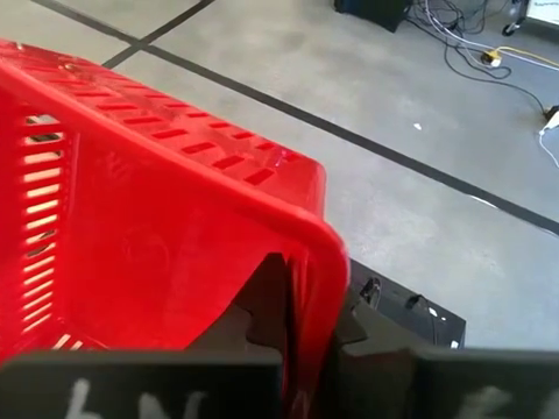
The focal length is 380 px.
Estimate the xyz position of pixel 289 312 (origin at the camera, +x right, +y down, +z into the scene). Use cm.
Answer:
(0.2, 2.3, 8.3)

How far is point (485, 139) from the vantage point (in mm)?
1938

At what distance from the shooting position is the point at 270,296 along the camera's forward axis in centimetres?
7.6

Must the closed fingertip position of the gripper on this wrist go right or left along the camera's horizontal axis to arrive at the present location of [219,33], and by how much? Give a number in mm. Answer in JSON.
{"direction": "left", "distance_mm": 355}

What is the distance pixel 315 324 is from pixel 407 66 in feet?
7.899

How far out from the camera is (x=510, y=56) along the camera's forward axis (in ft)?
7.871

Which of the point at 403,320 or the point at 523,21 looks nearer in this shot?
the point at 403,320

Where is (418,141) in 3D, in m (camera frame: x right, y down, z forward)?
(0.666, -0.330, 1.872)

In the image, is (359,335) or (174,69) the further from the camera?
(174,69)

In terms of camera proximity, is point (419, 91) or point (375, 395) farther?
point (419, 91)

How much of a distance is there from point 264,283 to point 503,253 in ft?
5.700

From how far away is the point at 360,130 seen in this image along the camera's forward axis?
1.853m

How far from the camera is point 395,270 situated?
56.90 inches

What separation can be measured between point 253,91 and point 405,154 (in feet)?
2.657

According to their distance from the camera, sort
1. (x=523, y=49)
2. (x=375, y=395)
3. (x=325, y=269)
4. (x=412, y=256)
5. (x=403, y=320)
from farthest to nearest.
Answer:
(x=523, y=49) > (x=412, y=256) > (x=403, y=320) > (x=325, y=269) > (x=375, y=395)

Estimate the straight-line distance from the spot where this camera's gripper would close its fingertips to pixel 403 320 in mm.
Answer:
850

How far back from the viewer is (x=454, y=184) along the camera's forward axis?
5.695 ft

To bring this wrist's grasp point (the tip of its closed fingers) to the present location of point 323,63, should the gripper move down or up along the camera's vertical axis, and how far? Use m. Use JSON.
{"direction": "up", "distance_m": 0.841}

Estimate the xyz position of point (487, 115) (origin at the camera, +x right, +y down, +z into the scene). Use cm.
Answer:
(107.6, -49.0, 204.5)

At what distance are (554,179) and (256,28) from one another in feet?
5.735

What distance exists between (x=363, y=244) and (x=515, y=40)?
196.9cm

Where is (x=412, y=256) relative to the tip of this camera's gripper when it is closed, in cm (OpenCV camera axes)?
(50.8, 16.3, 138.1)

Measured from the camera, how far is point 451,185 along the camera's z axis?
1.731 meters

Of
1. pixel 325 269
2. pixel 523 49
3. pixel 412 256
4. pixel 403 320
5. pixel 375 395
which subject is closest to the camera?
pixel 375 395

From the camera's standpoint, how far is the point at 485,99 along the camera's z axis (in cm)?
212.6

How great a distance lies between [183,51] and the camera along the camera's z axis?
2008 mm

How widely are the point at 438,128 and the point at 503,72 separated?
73.2 centimetres
